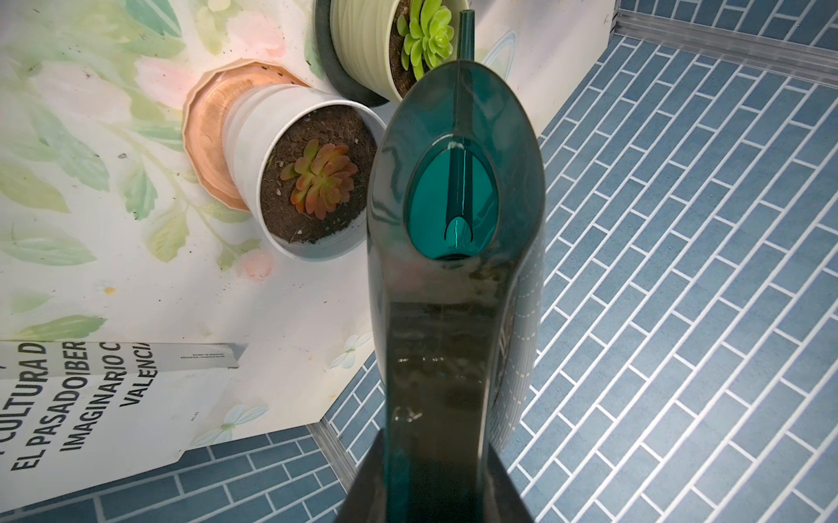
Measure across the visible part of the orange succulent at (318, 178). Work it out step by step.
Actual size ≈ 5.9 cm
Edges: (290, 199), (348, 157)
Apparent size = √((348 - 290)² + (199 - 157)²) = 72 px
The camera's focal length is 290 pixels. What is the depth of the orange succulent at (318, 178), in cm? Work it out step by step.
Depth = focal length · actual size / apparent size = 290 · 5.9 / 72 = 23.8 cm
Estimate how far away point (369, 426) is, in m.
0.711
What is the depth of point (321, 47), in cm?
28.5
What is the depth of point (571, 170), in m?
0.696
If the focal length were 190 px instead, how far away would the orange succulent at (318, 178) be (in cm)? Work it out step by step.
Depth = focal length · actual size / apparent size = 190 · 5.9 / 72 = 15.6 cm
